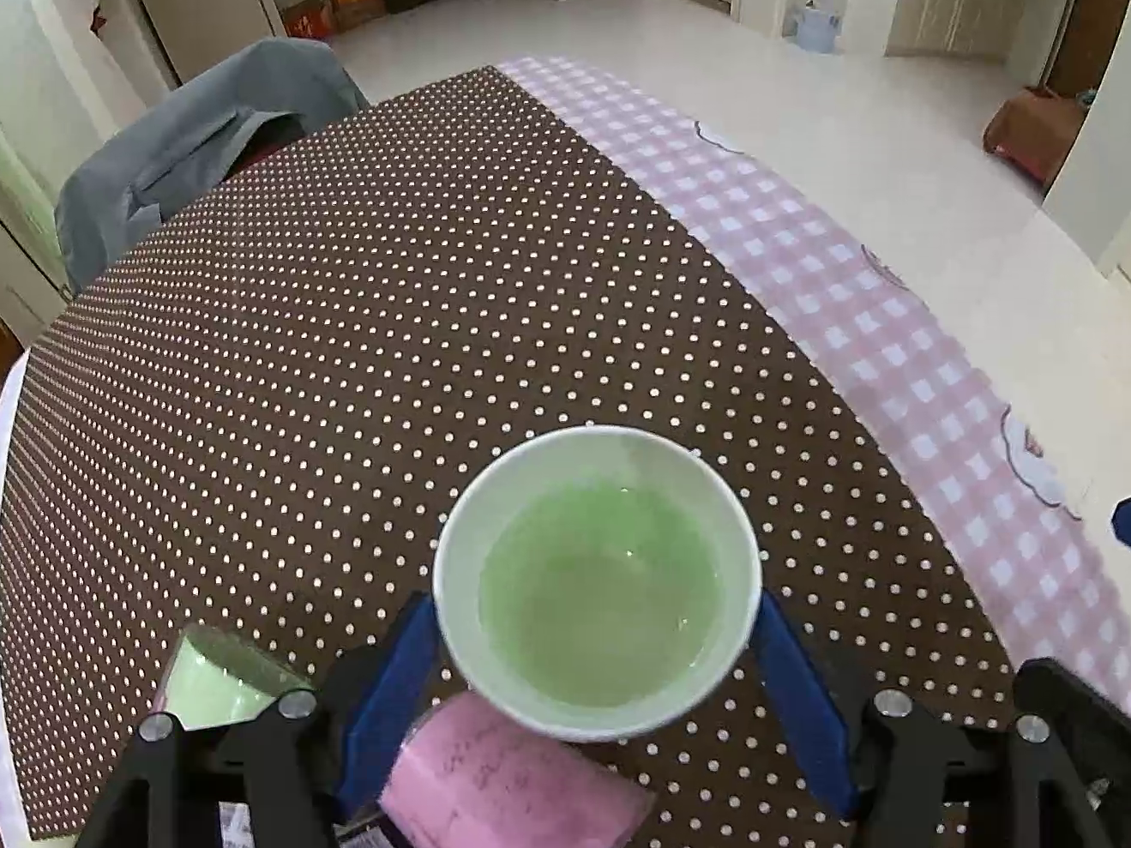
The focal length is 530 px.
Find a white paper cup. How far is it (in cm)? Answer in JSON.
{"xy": [579, 454], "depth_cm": 13.1}
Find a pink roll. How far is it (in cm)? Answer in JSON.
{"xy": [517, 818], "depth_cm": 11.4}
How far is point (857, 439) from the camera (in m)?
0.211
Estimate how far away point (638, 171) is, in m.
0.305
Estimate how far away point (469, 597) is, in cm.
12.2
